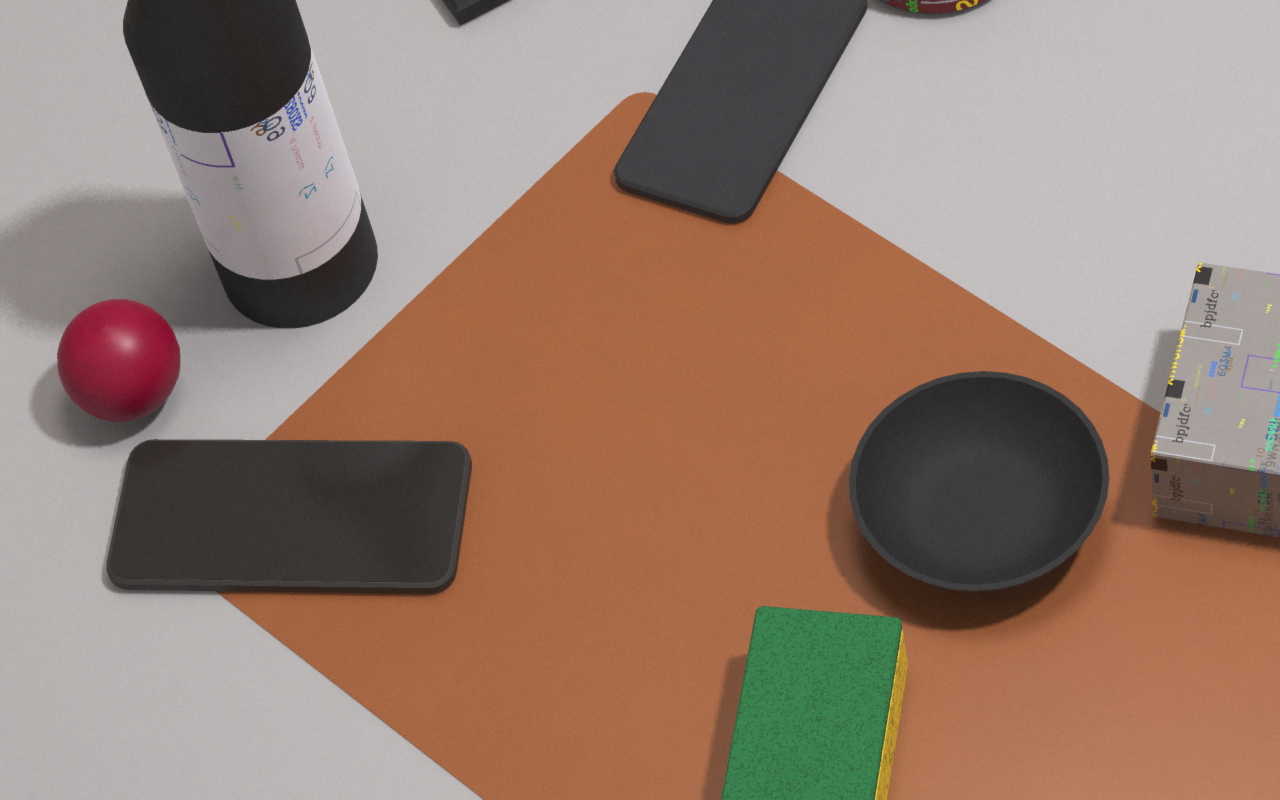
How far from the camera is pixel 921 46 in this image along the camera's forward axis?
5.779 ft

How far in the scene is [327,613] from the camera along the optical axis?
1627mm

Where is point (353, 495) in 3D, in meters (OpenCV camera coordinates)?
(-0.130, 0.043, 1.651)

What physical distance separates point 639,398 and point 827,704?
21.0cm

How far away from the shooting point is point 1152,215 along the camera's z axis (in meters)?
1.687

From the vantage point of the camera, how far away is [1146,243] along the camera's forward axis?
1.678 meters

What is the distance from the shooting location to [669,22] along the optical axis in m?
1.792

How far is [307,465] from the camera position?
1663 millimetres

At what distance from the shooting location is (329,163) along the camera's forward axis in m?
1.652

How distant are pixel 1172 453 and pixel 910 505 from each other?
0.124 meters

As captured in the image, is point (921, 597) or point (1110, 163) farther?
point (1110, 163)

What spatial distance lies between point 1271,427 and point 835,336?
8.65 inches

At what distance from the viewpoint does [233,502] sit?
1.658 meters

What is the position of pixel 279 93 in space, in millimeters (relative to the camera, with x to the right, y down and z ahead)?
(-157, -134, 1592)

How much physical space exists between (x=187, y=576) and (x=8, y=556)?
0.091 meters

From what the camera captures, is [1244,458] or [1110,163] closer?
[1244,458]
